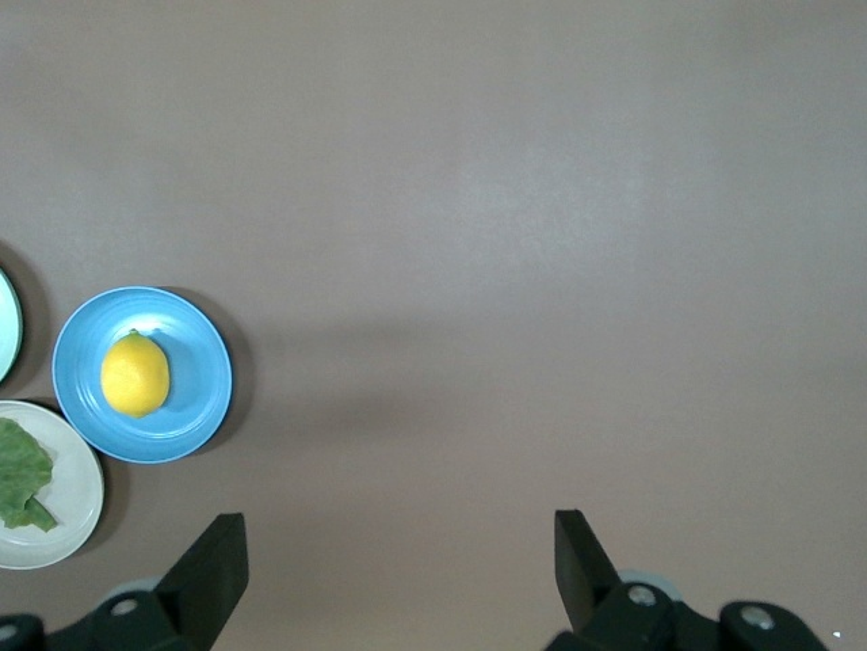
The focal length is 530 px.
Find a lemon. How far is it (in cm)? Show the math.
Location: (134, 376)
Endpoints: (109, 350), (162, 403)
Apparent span = sqrt((162 - 109)^2 + (403 - 350)^2) = 75 px
True span ≈ 7.5 cm
Distance from the camera = focal length * true span / apparent span = 530 * 7.5 / 75 = 53.0 cm
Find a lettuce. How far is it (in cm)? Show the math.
Location: (18, 476)
Endpoints: (28, 434), (28, 525)
Apparent span = 525 - 434 = 91 px
True span ≈ 10.7 cm
Distance from the camera = focal length * true span / apparent span = 530 * 10.7 / 91 = 62.3 cm
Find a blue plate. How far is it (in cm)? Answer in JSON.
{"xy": [206, 393], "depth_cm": 58.8}
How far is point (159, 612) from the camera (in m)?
0.102
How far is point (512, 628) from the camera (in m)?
0.627
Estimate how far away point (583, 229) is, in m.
0.577
